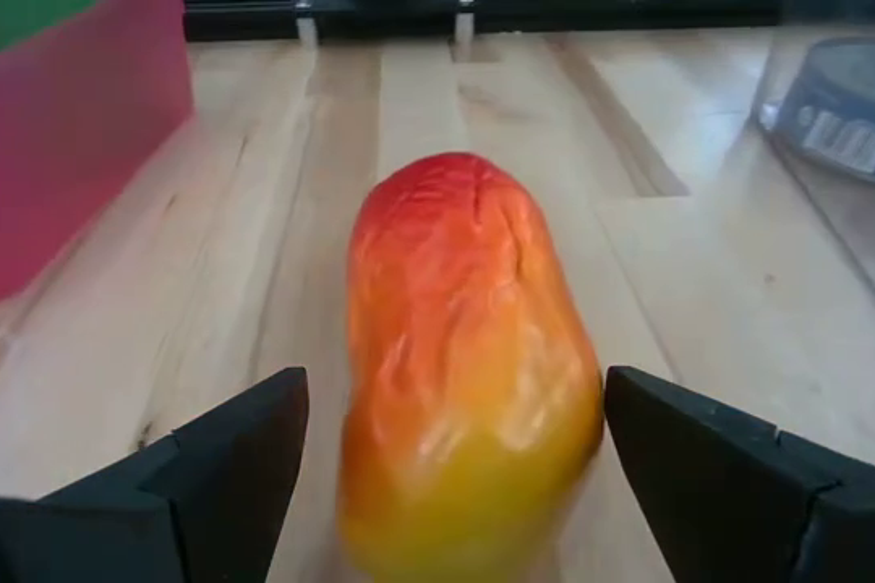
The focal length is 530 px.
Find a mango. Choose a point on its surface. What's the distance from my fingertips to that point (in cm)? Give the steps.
Where the fingertips would meet: pixel (465, 388), depth ≈ 11.0 cm
Mango: pixel (465, 360), depth ≈ 9.3 cm
Forward = object depth - fingertip depth = 9.3 - 11.0 = -1.7 cm
Right of the fingertips ≈ -0.1 cm
Down from the fingertips ≈ -0.8 cm
Straight-line distance = sqrt(forward^2 + right^2 + down^2) = sqrt((-1.7)^2 + (-0.1)^2 + (-0.8)^2) = 1.9 cm
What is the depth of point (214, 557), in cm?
6.7
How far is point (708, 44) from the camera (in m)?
0.35
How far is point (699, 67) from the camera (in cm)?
32.3
